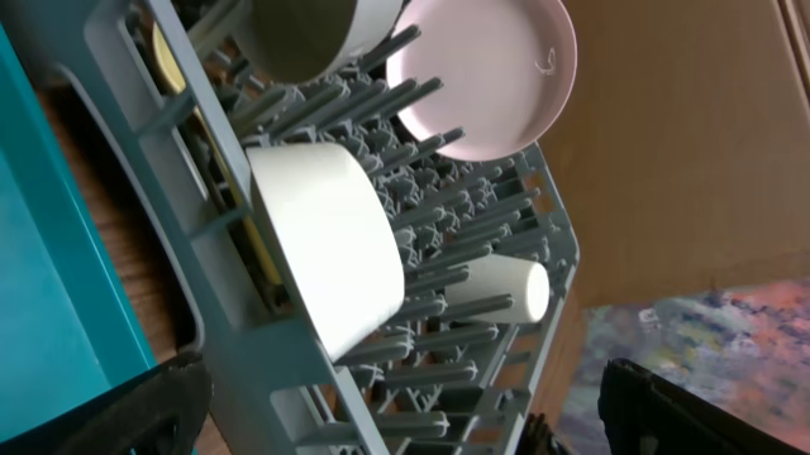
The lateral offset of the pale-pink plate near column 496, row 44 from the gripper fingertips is 9cm to the right.
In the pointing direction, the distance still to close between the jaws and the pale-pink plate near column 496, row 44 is 38cm.
